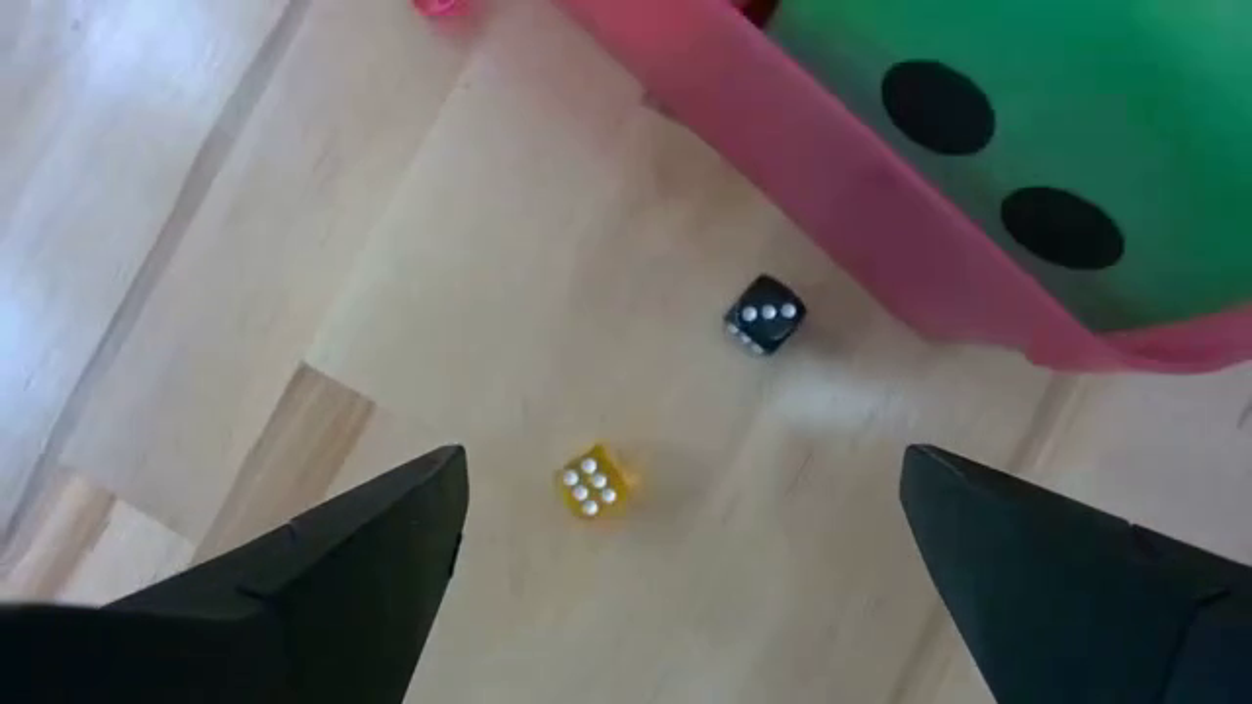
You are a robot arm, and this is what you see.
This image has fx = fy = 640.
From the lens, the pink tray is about 112 mm away.
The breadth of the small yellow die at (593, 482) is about 14 mm.
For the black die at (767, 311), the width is 16 mm.
